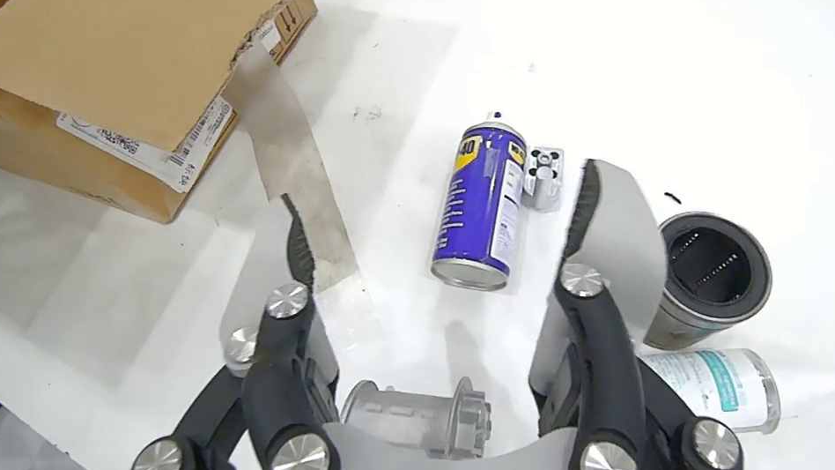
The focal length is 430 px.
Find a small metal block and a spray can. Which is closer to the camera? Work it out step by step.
Small metal block: at (545, 178), depth ≈ 26.8 cm
Spray can: at (480, 207), depth ≈ 23.1 cm
Depths: 23.1 < 26.8
Answer: spray can
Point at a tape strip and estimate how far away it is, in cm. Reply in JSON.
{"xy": [301, 167], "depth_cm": 31.6}
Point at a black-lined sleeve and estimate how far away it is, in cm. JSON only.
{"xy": [710, 277], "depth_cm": 19.8}
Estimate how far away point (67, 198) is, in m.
0.325
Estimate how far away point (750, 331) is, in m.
0.230
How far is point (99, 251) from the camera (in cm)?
29.8
